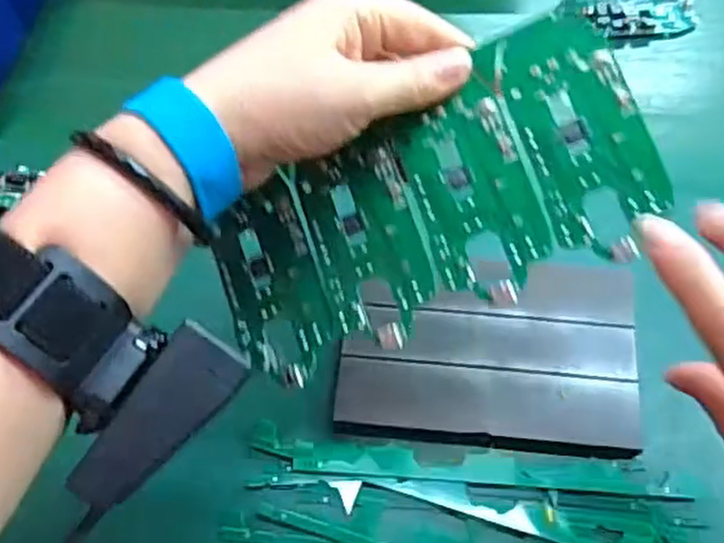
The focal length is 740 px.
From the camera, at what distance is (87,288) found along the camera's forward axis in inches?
9.36

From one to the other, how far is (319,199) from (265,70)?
0.227ft

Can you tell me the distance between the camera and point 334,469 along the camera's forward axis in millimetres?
357

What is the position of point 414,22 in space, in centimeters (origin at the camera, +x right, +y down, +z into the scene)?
(2.1, -10.1, 30.0)

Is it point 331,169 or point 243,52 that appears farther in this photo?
point 331,169

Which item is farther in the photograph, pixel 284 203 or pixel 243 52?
pixel 284 203

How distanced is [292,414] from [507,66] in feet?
0.637

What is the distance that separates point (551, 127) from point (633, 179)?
0.038m

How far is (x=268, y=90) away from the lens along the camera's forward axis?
10.43 inches

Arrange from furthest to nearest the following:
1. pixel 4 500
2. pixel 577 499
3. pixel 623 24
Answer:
pixel 623 24, pixel 577 499, pixel 4 500

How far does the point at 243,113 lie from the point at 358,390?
0.158 metres

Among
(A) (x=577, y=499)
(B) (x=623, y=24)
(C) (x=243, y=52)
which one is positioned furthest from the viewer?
(B) (x=623, y=24)

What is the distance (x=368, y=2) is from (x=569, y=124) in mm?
93

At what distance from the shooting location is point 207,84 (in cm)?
26.4

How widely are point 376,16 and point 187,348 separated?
0.148 m

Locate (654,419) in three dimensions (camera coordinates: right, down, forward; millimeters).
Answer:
(144, 73, 364)

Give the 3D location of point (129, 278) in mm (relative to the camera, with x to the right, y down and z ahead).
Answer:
(-81, 2, 257)

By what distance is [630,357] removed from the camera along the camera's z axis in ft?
1.221

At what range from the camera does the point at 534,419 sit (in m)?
0.361

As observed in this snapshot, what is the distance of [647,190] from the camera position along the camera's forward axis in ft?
0.932

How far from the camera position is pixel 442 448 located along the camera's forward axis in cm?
35.8

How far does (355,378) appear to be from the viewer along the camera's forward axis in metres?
0.368

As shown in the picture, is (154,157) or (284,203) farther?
(284,203)
